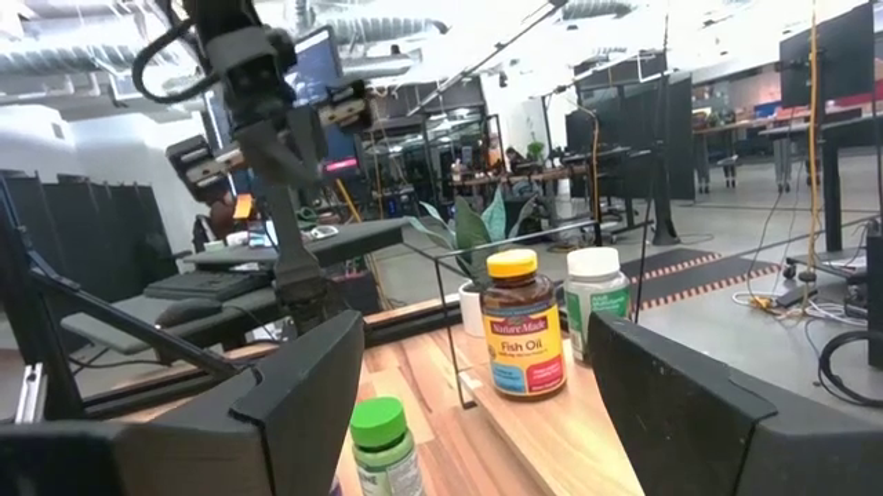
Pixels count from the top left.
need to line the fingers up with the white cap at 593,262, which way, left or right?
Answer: The white cap at 593,262? right.
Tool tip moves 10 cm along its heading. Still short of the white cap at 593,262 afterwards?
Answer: yes
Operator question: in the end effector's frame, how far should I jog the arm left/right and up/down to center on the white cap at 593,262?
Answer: The gripper should go 14.2 cm right and 11.1 cm down.
